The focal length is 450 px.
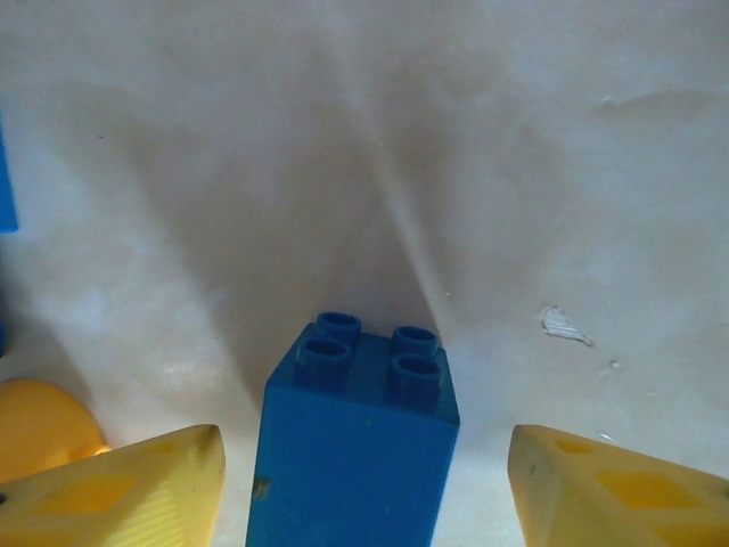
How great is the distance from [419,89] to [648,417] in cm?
8.7

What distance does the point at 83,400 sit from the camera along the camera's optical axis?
0.11 meters

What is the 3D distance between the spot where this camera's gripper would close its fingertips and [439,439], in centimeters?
2.7

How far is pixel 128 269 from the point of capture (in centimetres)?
10.3

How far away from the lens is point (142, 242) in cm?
10.2

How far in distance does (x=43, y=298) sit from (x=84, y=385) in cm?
2.4

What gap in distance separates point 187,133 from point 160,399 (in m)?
0.06

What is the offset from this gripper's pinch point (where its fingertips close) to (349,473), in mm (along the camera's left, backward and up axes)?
(3, 20, 3)

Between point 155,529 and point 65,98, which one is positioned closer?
point 155,529

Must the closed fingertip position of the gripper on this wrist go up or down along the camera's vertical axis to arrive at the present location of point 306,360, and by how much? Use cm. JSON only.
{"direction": "up", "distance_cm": 2.2}

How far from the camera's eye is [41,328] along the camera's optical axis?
10.9 cm

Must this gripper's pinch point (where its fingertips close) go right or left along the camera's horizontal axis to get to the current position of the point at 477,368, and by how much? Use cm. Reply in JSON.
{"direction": "right", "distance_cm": 2.5}

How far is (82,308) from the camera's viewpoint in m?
0.11

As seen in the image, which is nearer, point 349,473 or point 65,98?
point 349,473

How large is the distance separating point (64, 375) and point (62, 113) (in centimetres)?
6.3

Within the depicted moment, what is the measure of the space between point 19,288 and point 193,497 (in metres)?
0.07

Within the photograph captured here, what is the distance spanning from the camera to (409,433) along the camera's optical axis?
71 mm

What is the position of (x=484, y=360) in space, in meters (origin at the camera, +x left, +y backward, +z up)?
(-0.027, -0.100, -0.018)

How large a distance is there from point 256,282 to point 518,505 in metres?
0.07

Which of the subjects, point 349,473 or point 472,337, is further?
point 472,337

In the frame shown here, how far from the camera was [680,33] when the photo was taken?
83 mm

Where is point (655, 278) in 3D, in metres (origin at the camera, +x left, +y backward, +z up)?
(-0.061, -0.092, 0.000)

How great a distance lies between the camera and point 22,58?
9.5 cm

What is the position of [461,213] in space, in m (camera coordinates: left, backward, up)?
(-0.020, -0.093, 0.013)

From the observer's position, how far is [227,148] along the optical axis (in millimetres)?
95
